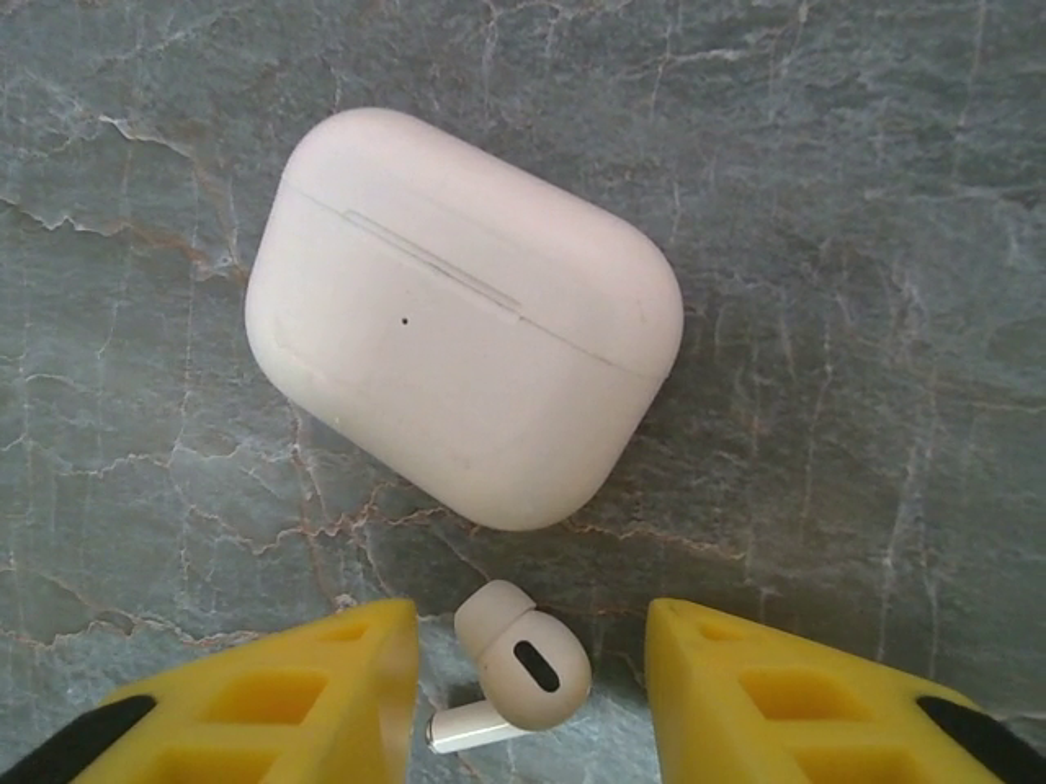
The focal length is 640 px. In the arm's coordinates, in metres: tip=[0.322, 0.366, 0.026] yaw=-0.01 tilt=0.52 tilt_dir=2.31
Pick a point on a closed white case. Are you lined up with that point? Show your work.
Closed white case: at (461, 319)
Where the gripper would land: (532, 626)
Offset right in the image: about -0.003 m
Offset up in the image: about 0.045 m
Image right, in the arm's axes = (cos(yaw), sin(yaw)) = (cos(-0.01), sin(-0.01)) = (1.000, -0.010)
Image up, in the arm's axes = (-sin(yaw), cos(yaw)) = (0.010, 1.000)
Move = offset right * image right + offset up * image up = -0.003 * (1.000, -0.010) + 0.045 * (0.010, 1.000) = (-0.003, 0.045) m
New position = tip + move = (0.322, 0.366) + (-0.003, 0.045) = (0.319, 0.411) m
Length of the move = sqrt((-0.003)^2 + 0.045^2) = 0.045 m
Lined up (within 0.02 m)? 0.045 >= 0.02, so no
